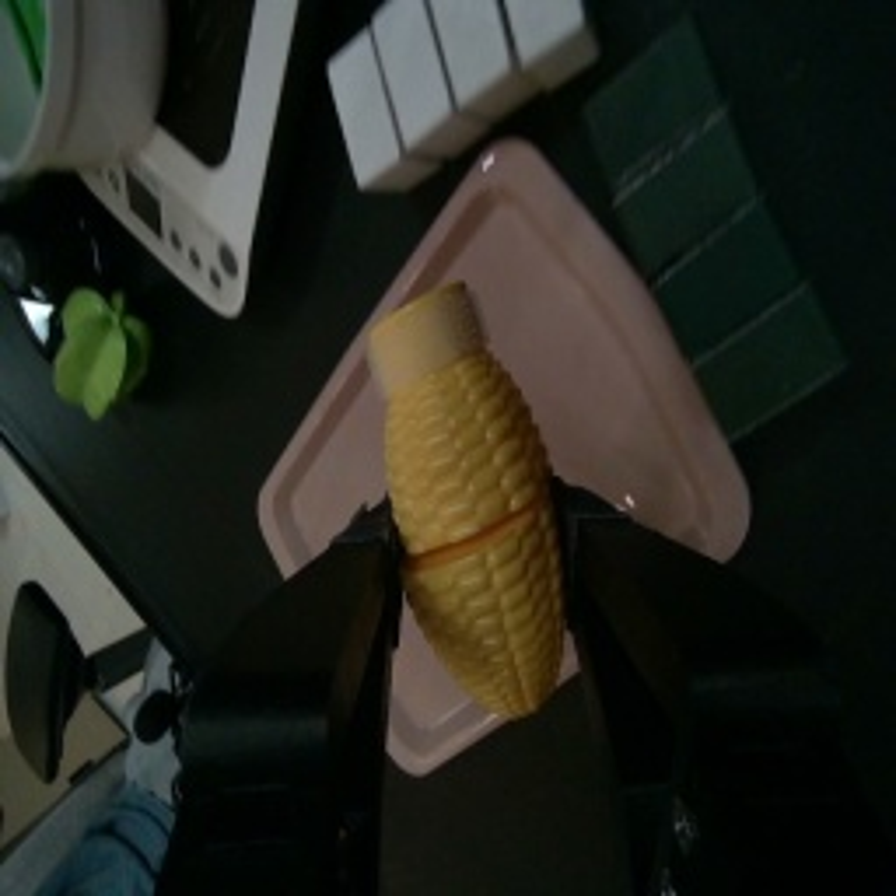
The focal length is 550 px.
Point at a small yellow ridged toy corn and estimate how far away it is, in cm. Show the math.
Location: (467, 470)
Endpoints: (396, 514), (548, 490)
Span in the image = sqrt((548 - 396)^2 + (514 - 490)^2) = 154 px
Real span: about 3.4 cm
Depth = focal length * real span / span in the image = 550 * 3.4 / 154 = 12.1 cm
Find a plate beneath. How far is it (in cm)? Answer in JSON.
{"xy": [621, 414], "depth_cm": 21.7}
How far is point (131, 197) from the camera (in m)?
0.28
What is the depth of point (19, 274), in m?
0.33
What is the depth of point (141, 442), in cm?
36.9
